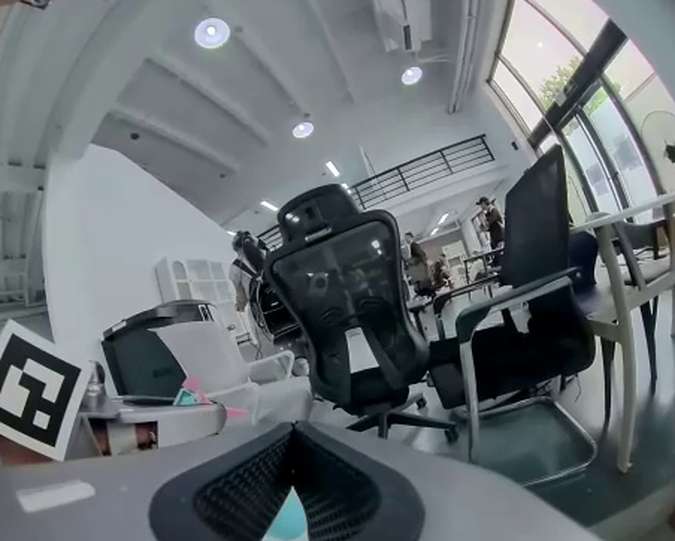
- depth from camera for point (111, 322)
I need it in feet.
- The picture puts point (111, 322) at a depth of 4.4 ft.
- Depth of point (241, 123) from the viewer, in feet?
- The camera's distance to point (241, 123) comes out to 16.6 ft.
- What's the depth of point (187, 154) in this frame, in feet?
- Seen from the camera, point (187, 154) lies at a depth of 16.2 ft.
- How far does the camera sit from point (323, 329), in feet?
- The depth at point (323, 329) is 2.8 ft.
- What's the depth to point (159, 171), in feet?
- The camera's distance to point (159, 171) comes out to 15.5 ft.
- Compare the depth of point (214, 242) and point (141, 339); which is closer to the camera?
- Of point (214, 242) and point (141, 339), nearest the camera position is point (141, 339).
